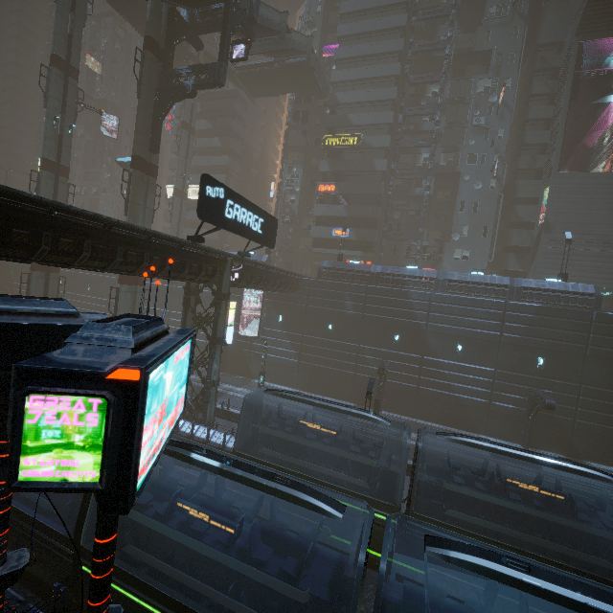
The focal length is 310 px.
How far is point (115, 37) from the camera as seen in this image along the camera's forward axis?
2299 inches

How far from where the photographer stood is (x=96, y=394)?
9.73 ft

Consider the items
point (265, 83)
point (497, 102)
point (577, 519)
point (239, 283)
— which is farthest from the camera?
point (265, 83)

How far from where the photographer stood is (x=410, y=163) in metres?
41.1

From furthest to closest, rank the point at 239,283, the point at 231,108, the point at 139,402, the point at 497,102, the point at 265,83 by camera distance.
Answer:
the point at 231,108 → the point at 265,83 → the point at 497,102 → the point at 239,283 → the point at 139,402

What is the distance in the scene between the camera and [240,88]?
46094mm

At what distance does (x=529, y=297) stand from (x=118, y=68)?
7938cm

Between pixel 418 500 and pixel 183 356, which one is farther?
pixel 418 500

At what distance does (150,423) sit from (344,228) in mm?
32771

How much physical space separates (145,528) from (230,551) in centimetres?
471

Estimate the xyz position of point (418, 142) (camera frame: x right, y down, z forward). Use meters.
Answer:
(15.13, -22.27, 41.56)

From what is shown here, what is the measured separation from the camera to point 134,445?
3.09 metres

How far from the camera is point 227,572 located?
31.4ft

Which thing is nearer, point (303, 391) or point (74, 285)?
point (303, 391)

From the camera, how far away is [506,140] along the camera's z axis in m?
37.2

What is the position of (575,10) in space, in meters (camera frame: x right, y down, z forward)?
(30.82, -34.00, 35.16)

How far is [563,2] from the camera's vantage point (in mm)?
37031

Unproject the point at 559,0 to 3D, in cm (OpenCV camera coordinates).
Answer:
(3071, -3710, 3716)

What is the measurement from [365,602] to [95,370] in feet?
47.4

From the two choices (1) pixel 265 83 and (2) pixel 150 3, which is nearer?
(2) pixel 150 3

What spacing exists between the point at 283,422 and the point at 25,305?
1346 centimetres

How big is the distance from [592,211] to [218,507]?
44.4 metres

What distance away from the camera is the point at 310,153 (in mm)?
45688
